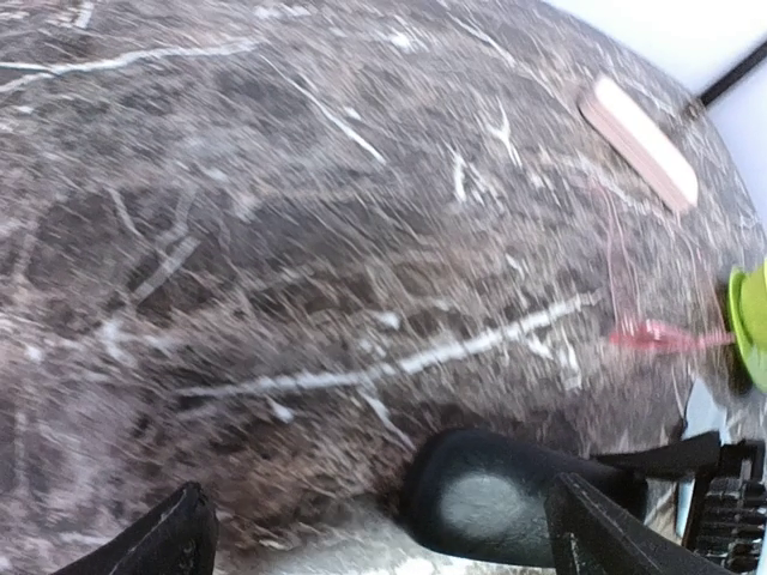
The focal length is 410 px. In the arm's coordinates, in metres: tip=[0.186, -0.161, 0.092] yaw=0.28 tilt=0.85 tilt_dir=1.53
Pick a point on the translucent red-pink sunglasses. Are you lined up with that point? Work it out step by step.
Translucent red-pink sunglasses: at (653, 337)
Going straight down, the gripper lands at: (316, 479)
Offset right in the image: about 0.263 m
Offset up in the image: about 0.079 m
Image right, in the arm's axes = (cos(yaw), sin(yaw)) = (cos(0.28), sin(0.28)) = (0.961, 0.276)
Image up, in the arm's axes = (-sin(yaw), cos(yaw)) = (-0.276, 0.961)
Move = offset right * image right + offset up * image up = 0.263 * (0.961, 0.276) + 0.079 * (-0.276, 0.961) = (0.231, 0.149) m
New position = tip + move = (0.186, -0.161) + (0.231, 0.149) = (0.417, -0.012) m
Distance to move = sqrt(0.231^2 + 0.149^2) = 0.275 m
Lined up (within 0.02 m)? 0.275 >= 0.02, so no
